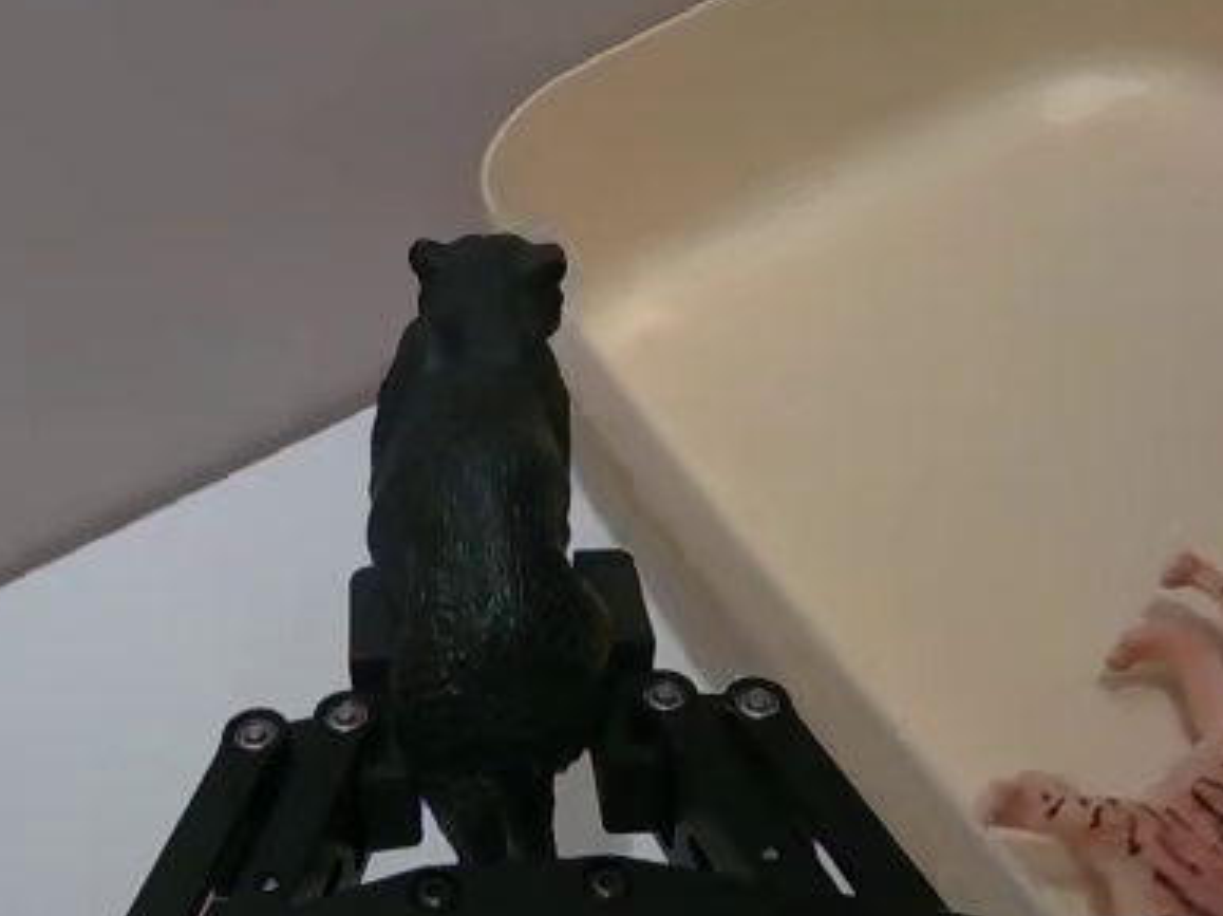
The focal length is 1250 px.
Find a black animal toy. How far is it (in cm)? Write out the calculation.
Position in the image: (480, 524)
Edges: (370, 563), (569, 539)
Size in pixels = √((569 - 370)² + (563 - 539)²) = 200 px
True size ≈ 2.5 cm
Depth = focal length · true size / size in pixels = 1250 · 2.5 / 200 = 15.6 cm
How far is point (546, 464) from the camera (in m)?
0.16
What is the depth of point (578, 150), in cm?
36.4
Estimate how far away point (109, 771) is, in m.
0.32
